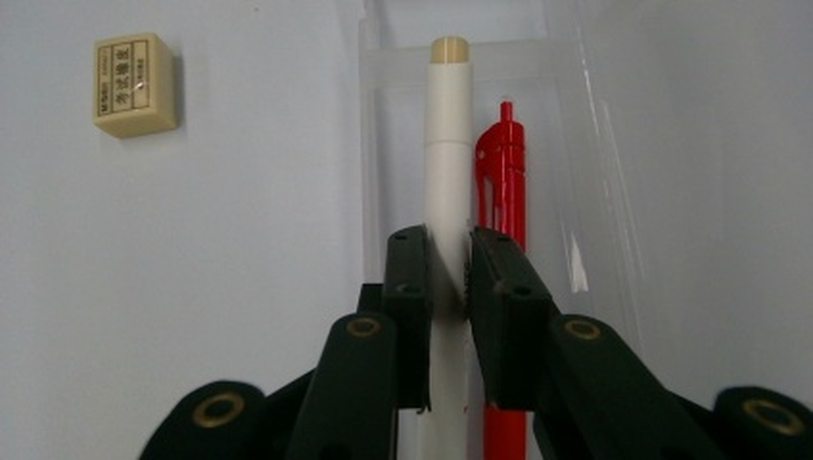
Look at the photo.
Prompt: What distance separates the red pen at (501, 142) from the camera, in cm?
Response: The camera is 13.1 cm from the red pen at (501, 142).

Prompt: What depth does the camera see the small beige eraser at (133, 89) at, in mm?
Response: The small beige eraser at (133, 89) sits about 141 mm away.

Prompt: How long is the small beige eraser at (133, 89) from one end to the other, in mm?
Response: That's around 35 mm.

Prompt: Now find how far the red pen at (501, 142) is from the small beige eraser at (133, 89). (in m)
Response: 0.125 m or so.

